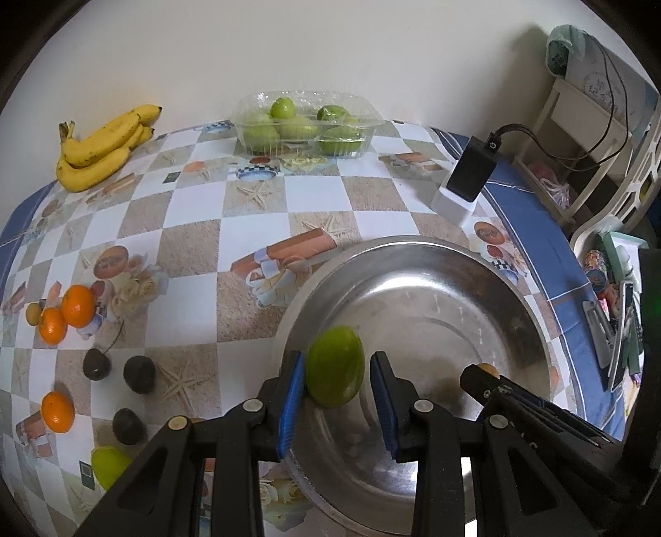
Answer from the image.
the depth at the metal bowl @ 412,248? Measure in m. Roughly 0.201 m
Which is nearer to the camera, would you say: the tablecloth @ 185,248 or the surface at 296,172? The tablecloth @ 185,248
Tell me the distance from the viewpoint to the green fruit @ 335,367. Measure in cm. Roughly 12.3 cm
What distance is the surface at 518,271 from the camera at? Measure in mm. Roughly 252 mm
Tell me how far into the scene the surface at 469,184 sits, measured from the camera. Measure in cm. Roughly 23.5 cm
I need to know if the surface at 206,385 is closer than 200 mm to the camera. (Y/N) Y
